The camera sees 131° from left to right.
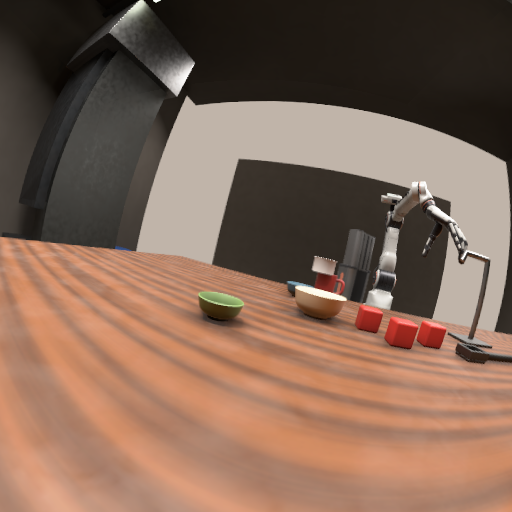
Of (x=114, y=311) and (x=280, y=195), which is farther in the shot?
(x=280, y=195)

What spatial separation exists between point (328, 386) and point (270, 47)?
3.888 metres

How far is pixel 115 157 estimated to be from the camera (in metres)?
1.805

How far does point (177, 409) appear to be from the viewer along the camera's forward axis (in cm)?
10.5

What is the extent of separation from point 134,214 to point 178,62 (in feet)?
8.718

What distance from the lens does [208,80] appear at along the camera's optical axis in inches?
132.02

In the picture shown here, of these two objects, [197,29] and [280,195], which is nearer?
[197,29]

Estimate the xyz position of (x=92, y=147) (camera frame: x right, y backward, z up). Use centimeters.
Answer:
(-150.7, -151.4, 100.0)

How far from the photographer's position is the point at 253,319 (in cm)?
33.3

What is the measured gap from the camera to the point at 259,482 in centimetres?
6.4

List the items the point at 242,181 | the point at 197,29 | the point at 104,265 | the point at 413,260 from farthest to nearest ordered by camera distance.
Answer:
the point at 242,181 → the point at 413,260 → the point at 197,29 → the point at 104,265

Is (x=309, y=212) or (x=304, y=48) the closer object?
(x=304, y=48)

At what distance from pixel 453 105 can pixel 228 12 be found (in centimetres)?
364.4

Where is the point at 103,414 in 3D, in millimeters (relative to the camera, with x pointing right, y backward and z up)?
(-79, -77, -83)

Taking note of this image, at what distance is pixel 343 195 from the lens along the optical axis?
642.9 centimetres

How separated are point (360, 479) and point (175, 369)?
144mm

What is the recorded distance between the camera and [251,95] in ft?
12.122

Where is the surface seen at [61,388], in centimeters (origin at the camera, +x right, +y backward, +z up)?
(-11.0, -7.7, -7.5)

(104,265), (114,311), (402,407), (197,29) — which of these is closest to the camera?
(402,407)

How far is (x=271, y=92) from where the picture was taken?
11.433 feet

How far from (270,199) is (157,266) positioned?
22.372ft

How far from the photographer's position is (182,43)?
233.6 centimetres

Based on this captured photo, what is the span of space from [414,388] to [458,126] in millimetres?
4764
